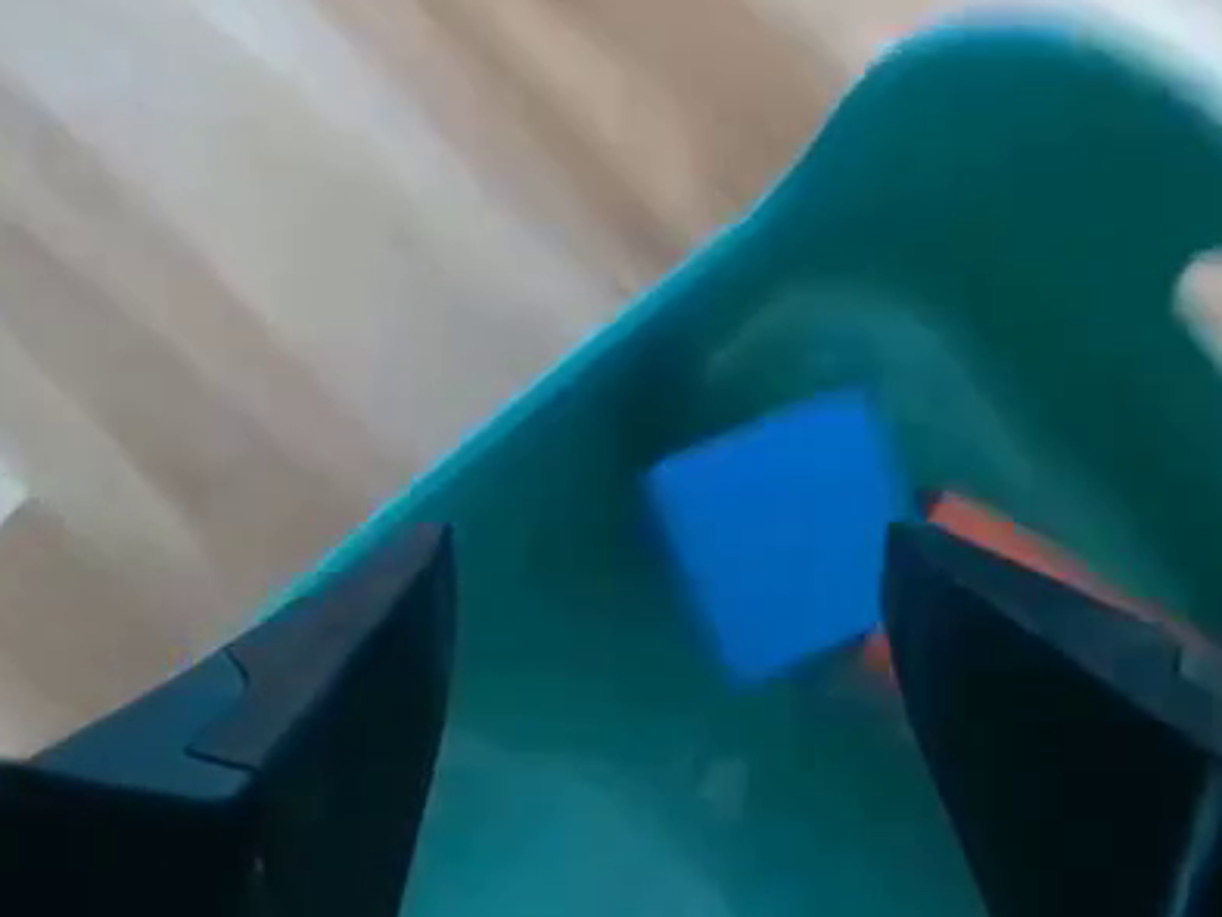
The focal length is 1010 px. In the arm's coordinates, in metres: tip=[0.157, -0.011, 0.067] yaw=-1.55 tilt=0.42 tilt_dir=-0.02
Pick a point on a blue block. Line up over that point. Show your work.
Blue block: pixel (785, 495)
Where the gripper would land: (656, 532)
Error right in the picture ≈ 0.018 m
Error up in the picture ≈ 0.005 m
Picture right, in the arm's axes = (cos(yaw), sin(yaw)) = (cos(-1.55), sin(-1.55)) = (0.021, -1.000)
Picture up, in the arm's axes = (-sin(yaw), cos(yaw)) = (1.000, 0.021)
Move = error right × picture right + error up × picture up = 0.018 × (0.021, -1.000) + 0.005 × (1.000, 0.021) = (0.005, -0.018) m
Target = tip + move = (0.157, -0.011) + (0.005, -0.018) = (0.162, -0.029) m
Length of the move = √(0.005² + (-0.018)²) = 0.019 m
Lined up to begin with (within 0.02 m)? 0.019 < 0.02, so yes
